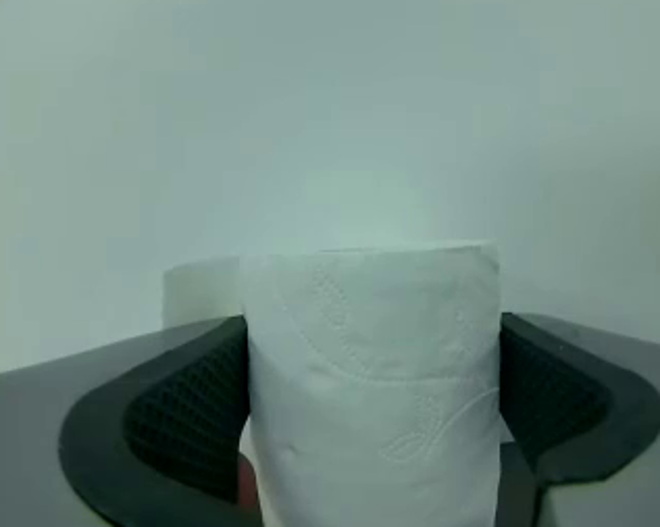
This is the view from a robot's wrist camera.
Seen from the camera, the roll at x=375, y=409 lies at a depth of 3 in.
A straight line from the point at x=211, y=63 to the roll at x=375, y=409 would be 9 in long.
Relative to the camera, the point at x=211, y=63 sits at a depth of 8 in.
